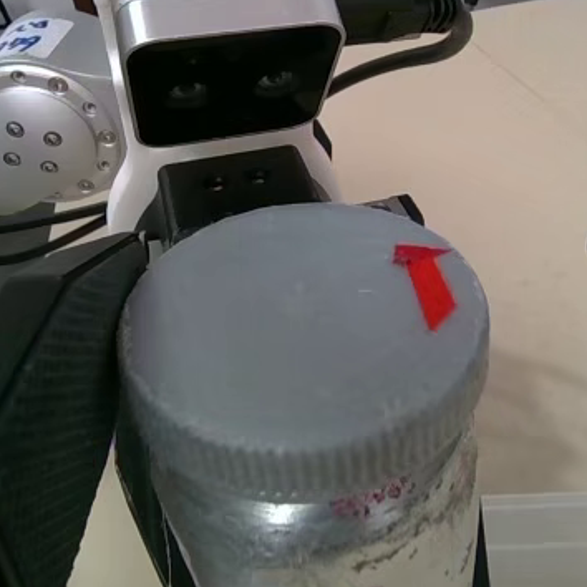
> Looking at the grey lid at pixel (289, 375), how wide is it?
4.4 cm
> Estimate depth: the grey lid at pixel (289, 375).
7.3 cm
